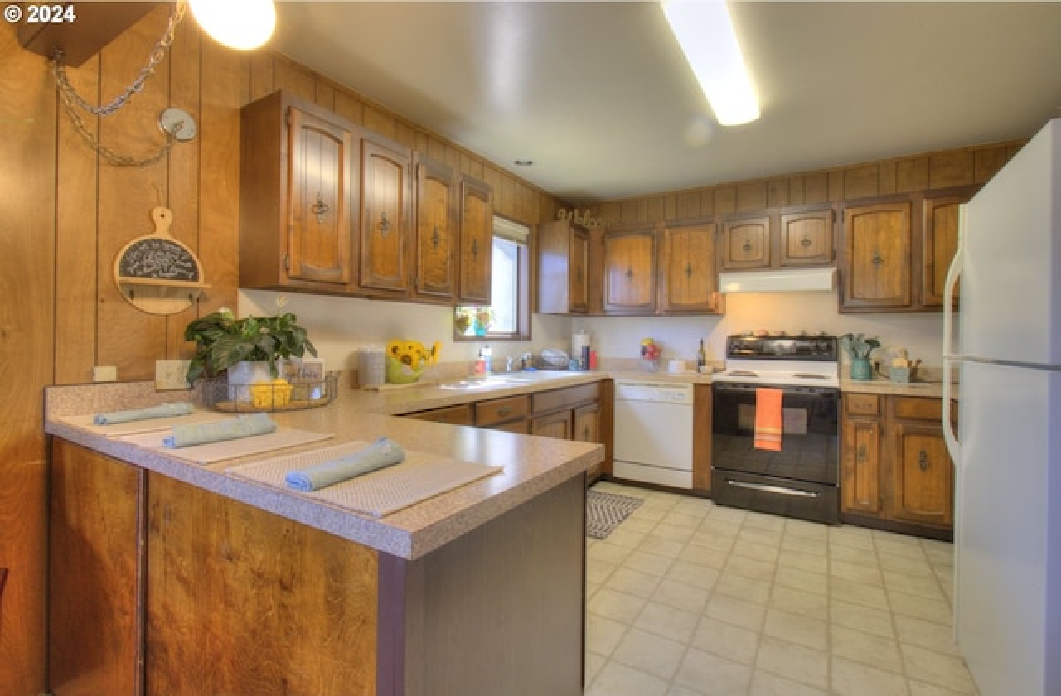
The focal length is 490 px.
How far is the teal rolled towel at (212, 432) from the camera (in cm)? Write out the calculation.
Edge pixels: (162, 440), (274, 421)
Physical size ≈ 28.5 cm
Size in the image = √((274 - 162)² + (440 - 421)²) = 114 px
Depth = focal length · physical size / size in the image = 490 · 28.5 / 114 = 122.5 cm
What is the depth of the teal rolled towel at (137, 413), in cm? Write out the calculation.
Edge pixels: (92, 419), (194, 406)
Physical size ≈ 31.2 cm
Size in the image = √((194 - 92)² + (419 - 406)²) = 103 px
Depth = focal length · physical size / size in the image = 490 · 31.2 / 103 = 148.4 cm
